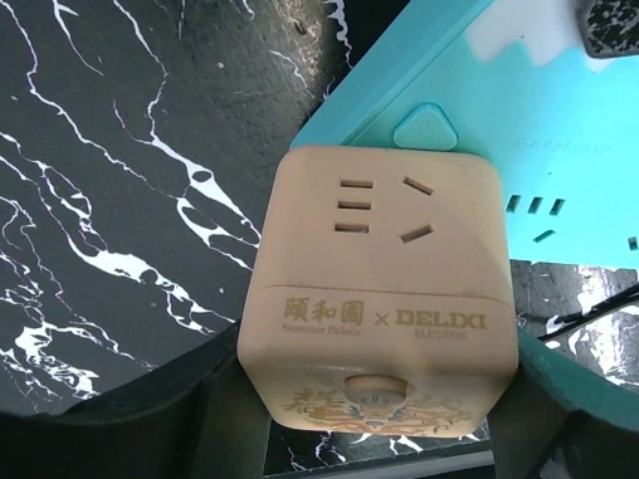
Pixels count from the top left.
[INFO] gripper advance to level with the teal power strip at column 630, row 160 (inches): 0.6
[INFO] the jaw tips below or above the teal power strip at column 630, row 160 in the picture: below
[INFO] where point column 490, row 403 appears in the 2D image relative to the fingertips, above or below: below
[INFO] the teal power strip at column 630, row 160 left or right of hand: right
